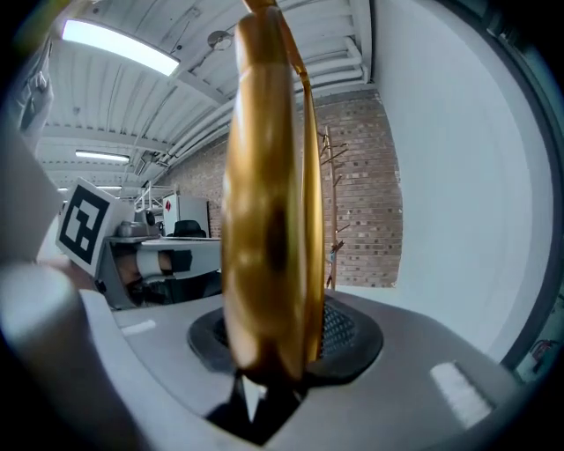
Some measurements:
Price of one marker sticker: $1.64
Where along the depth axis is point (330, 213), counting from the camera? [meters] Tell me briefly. Looks like 1.27 meters.
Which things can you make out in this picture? A shiny upright object, a black mesh pad, a table, a square marker, a wooden coat rack, a brick wall and ceiling lights
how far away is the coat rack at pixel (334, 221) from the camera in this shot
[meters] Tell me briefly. Roughly 0.76 meters.
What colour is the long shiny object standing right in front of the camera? Gold
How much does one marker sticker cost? $1.64
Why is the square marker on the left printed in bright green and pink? It isn't; the square marker on the left is printed in black and white.
